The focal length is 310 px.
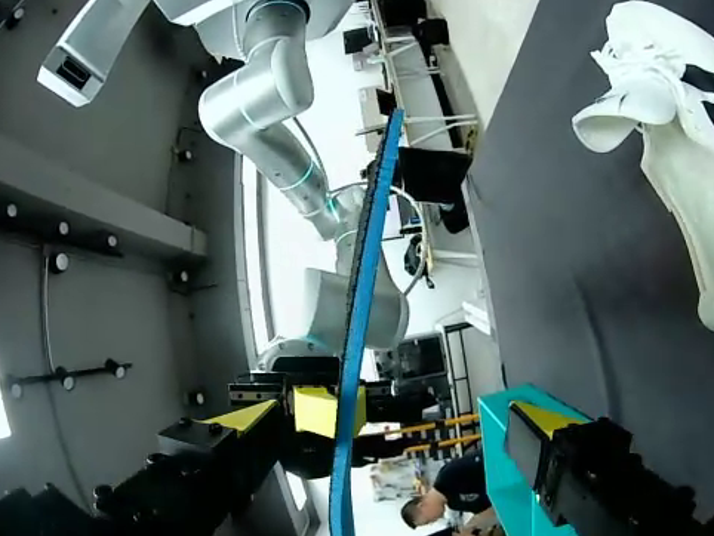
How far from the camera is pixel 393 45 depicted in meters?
3.374

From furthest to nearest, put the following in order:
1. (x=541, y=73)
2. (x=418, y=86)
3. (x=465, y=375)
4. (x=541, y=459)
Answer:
(x=418, y=86)
(x=465, y=375)
(x=541, y=73)
(x=541, y=459)

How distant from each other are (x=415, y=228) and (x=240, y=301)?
1.908 m

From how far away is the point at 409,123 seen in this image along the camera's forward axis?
3.091 m

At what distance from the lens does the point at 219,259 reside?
3206 mm

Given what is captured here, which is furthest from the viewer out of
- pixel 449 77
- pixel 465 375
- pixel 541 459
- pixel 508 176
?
pixel 449 77

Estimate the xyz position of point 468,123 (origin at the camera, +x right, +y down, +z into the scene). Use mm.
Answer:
(1099, -1507, 2825)

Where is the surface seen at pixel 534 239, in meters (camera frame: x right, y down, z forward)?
(0.349, -0.063, 0.551)

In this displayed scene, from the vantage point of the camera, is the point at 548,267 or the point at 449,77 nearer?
the point at 548,267

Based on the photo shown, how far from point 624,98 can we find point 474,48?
9.841 feet

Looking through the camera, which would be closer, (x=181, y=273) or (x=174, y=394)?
(x=174, y=394)

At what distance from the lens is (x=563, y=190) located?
0.404 meters

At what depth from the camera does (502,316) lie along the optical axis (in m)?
0.827

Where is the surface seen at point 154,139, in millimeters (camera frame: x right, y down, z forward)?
(-2198, -1385, 2636)

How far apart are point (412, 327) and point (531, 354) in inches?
100.22

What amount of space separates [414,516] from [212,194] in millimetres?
3622

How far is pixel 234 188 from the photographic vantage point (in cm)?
321.1

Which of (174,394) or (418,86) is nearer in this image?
(174,394)

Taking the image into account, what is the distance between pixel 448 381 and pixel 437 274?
1.109 meters

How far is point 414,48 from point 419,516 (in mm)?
5155

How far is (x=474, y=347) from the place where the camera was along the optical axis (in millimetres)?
3033

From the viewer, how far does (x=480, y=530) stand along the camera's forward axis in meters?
1.470

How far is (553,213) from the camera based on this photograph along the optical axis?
0.456 meters
